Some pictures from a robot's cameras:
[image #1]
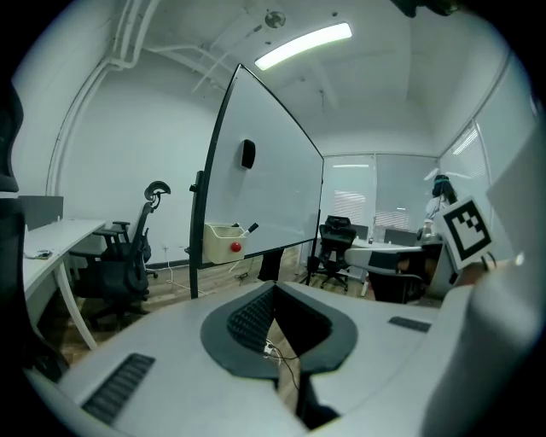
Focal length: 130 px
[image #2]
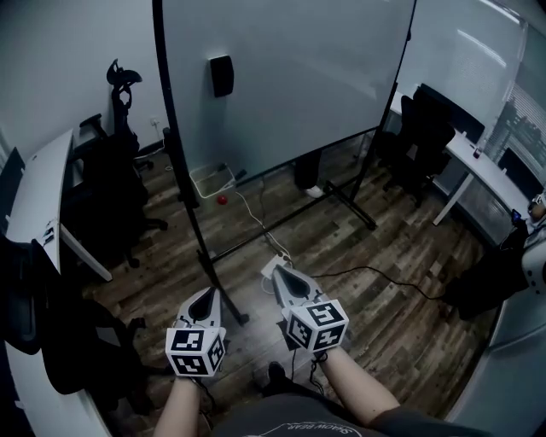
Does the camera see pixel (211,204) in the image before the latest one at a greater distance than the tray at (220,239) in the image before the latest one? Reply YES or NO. YES.
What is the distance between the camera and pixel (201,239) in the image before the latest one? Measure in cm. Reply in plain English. Pixel (201,239) in the image before the latest one sits about 39 centimeters away.
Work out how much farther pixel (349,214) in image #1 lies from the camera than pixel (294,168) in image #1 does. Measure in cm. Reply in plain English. 136 centimeters more distance.
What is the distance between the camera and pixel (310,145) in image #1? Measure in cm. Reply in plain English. Roughly 100 centimeters from the viewpoint.
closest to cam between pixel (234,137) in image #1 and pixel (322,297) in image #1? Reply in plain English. Pixel (322,297) in image #1 is nearer.
